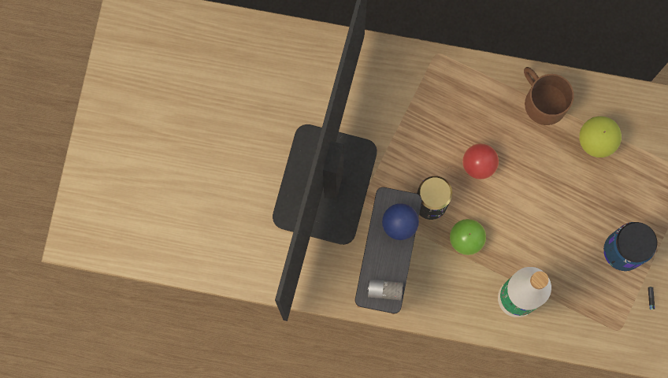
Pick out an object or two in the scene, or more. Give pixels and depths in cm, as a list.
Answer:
- jar [630,246]: 251.6 cm

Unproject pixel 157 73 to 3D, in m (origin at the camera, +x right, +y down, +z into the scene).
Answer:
(-0.360, -0.235, 2.708)

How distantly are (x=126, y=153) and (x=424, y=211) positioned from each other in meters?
0.61

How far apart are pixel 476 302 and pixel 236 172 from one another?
543mm

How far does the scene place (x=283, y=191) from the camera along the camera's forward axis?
8.697 feet

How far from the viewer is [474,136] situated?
2.68 meters

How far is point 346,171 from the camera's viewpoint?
2.66 metres

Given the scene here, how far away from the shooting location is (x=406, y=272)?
2.43 m

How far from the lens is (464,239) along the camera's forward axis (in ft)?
8.46

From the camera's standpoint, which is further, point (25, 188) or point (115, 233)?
point (25, 188)

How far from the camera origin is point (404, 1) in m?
3.17

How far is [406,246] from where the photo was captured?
2.44m

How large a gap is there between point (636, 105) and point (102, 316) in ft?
4.84

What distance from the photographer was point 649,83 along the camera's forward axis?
8.867ft

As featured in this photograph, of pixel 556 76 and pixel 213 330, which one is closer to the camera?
pixel 556 76

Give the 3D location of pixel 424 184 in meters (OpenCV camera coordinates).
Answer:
(0.172, -0.008, 2.538)

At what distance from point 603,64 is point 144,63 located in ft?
4.08
